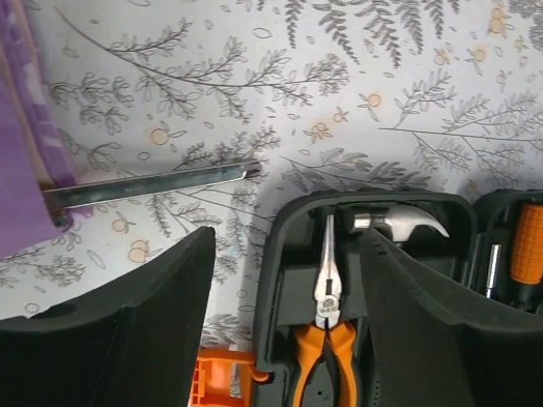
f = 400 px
Were the orange handle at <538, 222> moved across to the gripper's other side, would it appear right of the gripper in the image?
A) yes
B) no
B)
Reading the camera's view from left to right, is the gripper reached before the orange handle?
A) no
B) yes
B)
If this image were displayed mirrored, would the part of the purple cloth at <6, 220> show up on the right or left half?
A) right
B) left
A)
